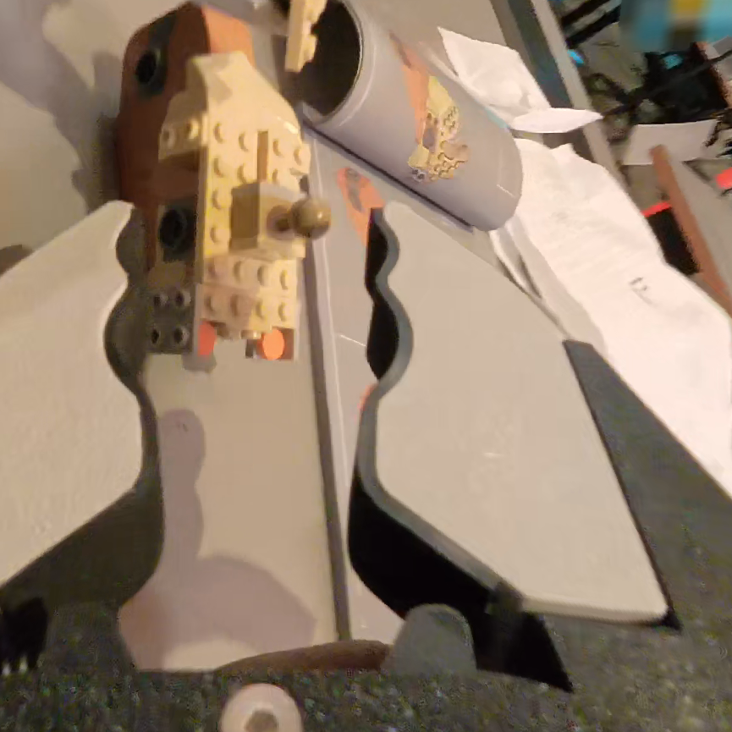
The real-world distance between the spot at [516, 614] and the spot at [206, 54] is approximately 14.6 centimetres.
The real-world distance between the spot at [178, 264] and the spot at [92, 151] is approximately 5.3 centimetres.
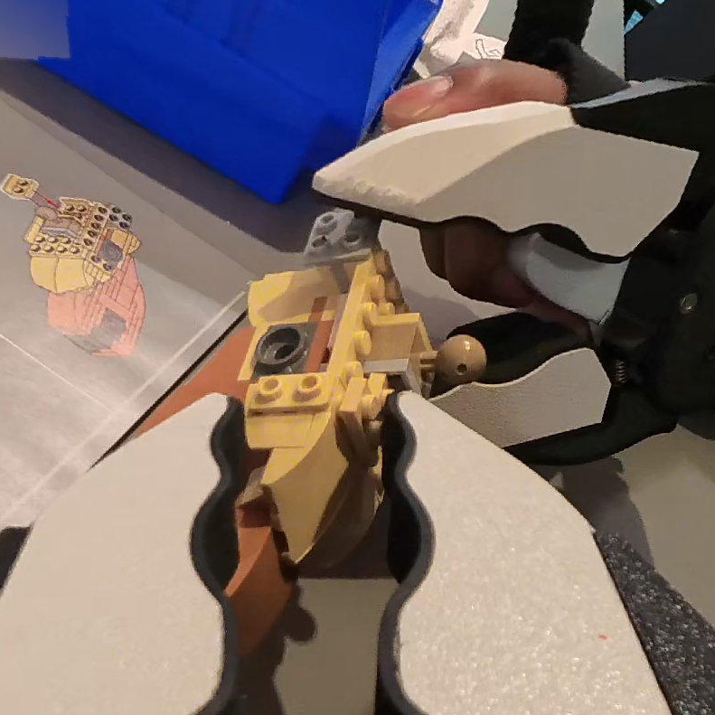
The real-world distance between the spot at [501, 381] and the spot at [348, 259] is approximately 5.8 centimetres.
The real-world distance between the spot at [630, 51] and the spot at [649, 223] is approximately 111.5 centimetres.
